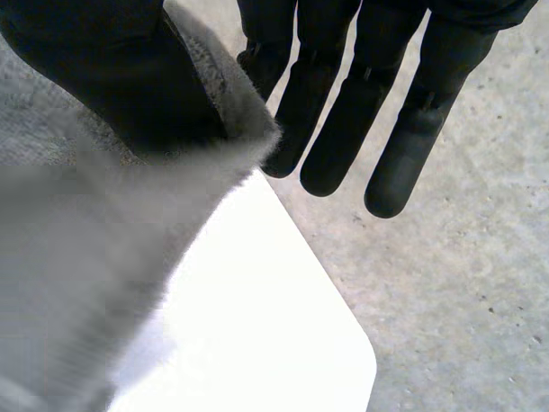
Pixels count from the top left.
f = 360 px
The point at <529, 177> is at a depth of 20 inches.
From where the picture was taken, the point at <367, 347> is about 25 inches away.
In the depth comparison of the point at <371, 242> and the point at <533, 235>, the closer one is the point at <533, 235>.
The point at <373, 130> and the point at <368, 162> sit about 2 inches from each other.
